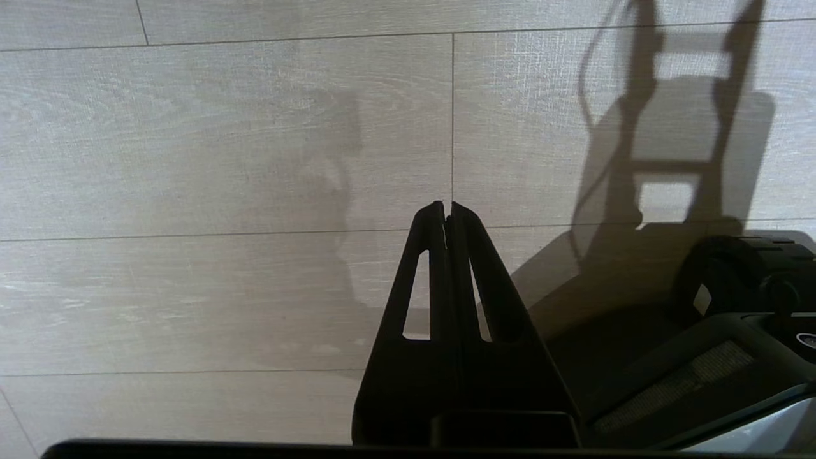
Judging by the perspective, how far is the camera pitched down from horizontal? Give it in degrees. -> 67
